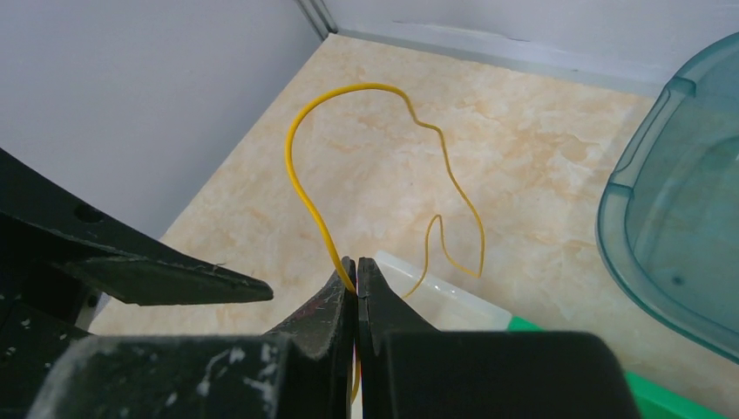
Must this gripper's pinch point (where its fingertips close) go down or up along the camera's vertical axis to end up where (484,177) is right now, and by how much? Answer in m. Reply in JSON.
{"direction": "up", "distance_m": 0.057}

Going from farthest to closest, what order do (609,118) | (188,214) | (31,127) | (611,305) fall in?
(188,214)
(31,127)
(609,118)
(611,305)

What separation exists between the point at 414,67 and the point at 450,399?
0.550 meters

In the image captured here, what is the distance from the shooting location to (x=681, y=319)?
216 mm

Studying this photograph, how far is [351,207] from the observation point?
0.463 m

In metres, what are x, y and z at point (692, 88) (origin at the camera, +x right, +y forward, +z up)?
(0.239, 0.276, 0.091)

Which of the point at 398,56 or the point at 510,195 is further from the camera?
the point at 398,56

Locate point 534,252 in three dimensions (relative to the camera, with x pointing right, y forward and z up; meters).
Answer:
(0.153, 0.348, -0.038)

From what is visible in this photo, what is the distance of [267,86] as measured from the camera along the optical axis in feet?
2.197

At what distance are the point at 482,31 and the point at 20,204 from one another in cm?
51.4

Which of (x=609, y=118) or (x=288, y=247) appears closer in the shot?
(x=609, y=118)

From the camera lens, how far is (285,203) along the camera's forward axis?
1.687 feet

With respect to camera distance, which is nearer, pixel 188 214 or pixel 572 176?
pixel 572 176

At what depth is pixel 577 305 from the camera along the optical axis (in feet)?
1.029

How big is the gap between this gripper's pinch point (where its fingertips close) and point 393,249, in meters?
0.265

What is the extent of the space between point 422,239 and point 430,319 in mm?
85

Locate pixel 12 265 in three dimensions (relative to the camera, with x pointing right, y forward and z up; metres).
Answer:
(-0.129, 0.135, -0.019)

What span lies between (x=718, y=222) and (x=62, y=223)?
423 millimetres

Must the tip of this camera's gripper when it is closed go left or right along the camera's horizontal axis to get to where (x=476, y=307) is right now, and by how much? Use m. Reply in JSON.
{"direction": "right", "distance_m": 0.081}

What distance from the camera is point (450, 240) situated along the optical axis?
0.388 metres

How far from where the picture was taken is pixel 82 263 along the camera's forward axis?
14.1 centimetres

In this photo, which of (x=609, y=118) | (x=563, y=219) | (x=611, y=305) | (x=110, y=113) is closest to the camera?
(x=611, y=305)

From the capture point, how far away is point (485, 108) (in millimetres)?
446

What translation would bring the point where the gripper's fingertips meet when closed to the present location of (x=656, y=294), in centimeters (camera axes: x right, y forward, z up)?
(17.8, 7.7, -2.9)

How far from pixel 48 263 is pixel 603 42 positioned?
1.613 ft

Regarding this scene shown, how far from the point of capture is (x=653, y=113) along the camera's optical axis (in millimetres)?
284

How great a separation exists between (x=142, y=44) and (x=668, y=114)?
23.93 inches
